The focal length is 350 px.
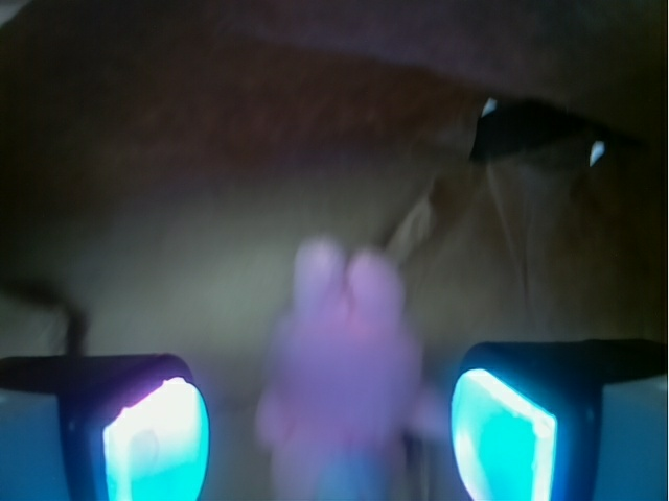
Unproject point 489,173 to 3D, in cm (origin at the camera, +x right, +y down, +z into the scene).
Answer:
(5.9, -2.8, 11.6)

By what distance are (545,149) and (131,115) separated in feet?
0.40

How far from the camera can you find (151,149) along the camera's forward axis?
0.10m

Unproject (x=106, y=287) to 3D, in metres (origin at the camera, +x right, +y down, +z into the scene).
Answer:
(-0.068, 0.010, 0.108)

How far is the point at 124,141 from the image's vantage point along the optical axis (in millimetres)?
94

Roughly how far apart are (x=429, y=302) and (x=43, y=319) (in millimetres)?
123

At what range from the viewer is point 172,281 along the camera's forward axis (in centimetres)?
11.0

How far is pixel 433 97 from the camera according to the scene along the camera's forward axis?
0.340 ft

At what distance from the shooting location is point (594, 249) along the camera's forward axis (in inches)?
3.98

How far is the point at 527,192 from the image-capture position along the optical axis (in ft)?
0.36

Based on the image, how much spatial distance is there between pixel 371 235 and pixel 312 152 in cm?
3.4

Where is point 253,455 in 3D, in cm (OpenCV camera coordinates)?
(-2.0, 6.2, 10.5)

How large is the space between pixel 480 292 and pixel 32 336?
14.6cm

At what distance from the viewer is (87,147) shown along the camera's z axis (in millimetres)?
92

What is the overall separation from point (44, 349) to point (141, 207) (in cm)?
5.3

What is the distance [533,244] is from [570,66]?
0.08 m

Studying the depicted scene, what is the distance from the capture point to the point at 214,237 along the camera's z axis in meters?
0.11

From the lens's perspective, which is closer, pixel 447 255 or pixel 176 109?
pixel 176 109

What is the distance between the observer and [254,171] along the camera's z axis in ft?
0.36

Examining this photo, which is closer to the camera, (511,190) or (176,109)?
(176,109)
